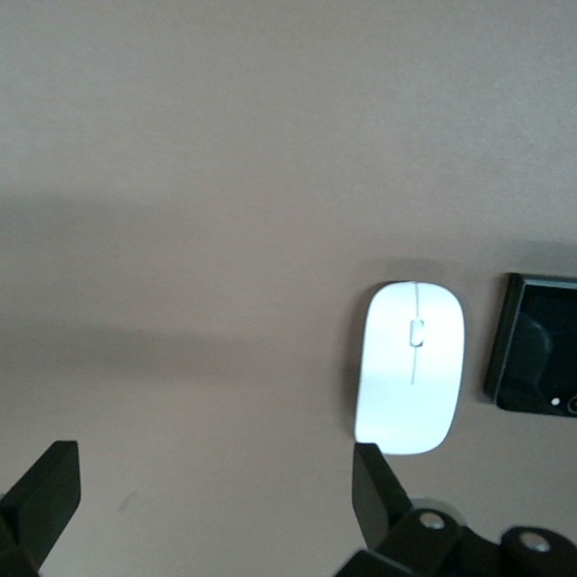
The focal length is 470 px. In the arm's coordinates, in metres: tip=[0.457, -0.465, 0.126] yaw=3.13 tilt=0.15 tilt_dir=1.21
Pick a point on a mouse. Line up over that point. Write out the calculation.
Mouse: pixel (411, 369)
Spot straight below the gripper: (239, 346)
Offset right in the picture ≈ 0.098 m
Offset up in the picture ≈ -0.004 m
Picture right, in the arm's axes = (cos(yaw), sin(yaw)) = (cos(3.13), sin(3.13)) = (-1.000, 0.012)
Picture up, in the arm's axes = (-sin(yaw), cos(yaw)) = (-0.012, -1.000)
Move = offset right · picture right + offset up · picture up = 0.098 · (-1.000, 0.012) + (-0.004) · (-0.012, -1.000) = (-0.098, 0.005) m
Target = tip + move = (0.457, -0.465) + (-0.098, 0.005) = (0.359, -0.460) m
Length of the move = √((-0.098)² + 0.005²) = 0.098 m
Already lined up (within 0.02 m)? 0.098 ≥ 0.02, so no
